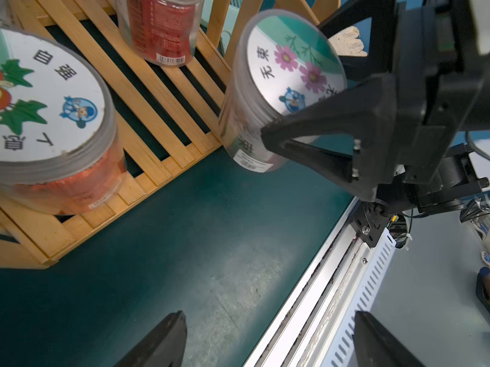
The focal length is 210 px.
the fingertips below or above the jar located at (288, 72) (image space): below
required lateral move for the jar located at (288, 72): right
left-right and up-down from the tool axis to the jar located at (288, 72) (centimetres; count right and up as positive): 1.3, 9.7
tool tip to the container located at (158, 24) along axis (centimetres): 18.9
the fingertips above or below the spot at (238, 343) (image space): above
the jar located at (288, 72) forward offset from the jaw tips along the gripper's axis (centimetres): 9.3
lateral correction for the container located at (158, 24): left
